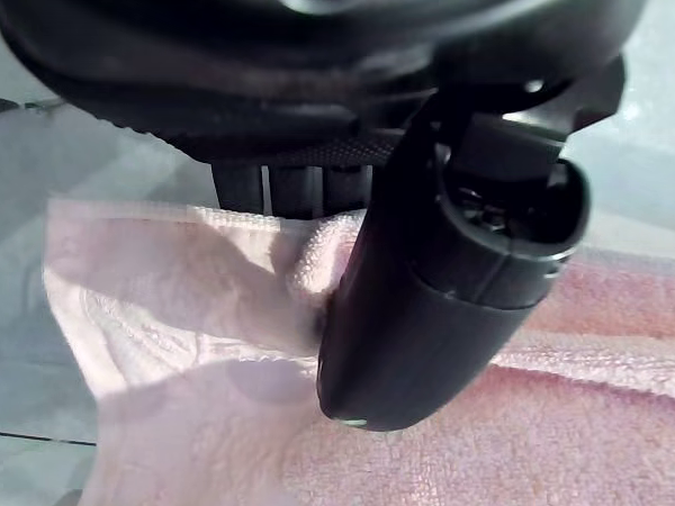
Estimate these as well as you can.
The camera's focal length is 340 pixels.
**Question:** What distance is the spot at [557, 162] from the camera at in cm? Number only.
**Answer:** 5.3

**Question:** How far does the camera sit from the spot at [662, 139] in cm? Number only.
**Answer:** 13.7

**Question:** Measure how much further back the spot at [348, 154] is relative to the spot at [592, 25]. In cm, please. Number only.
**Answer:** 3.0

**Question:** Does the spot at [671, 133] lie beyond 9.7 cm of the camera? Write 1 for yes and 0 for no.
**Answer:** 1

**Question:** Is the spot at [55, 383] set back farther from the camera than the spot at [248, 180]? Write 1 for yes and 0 for no.
**Answer:** 1

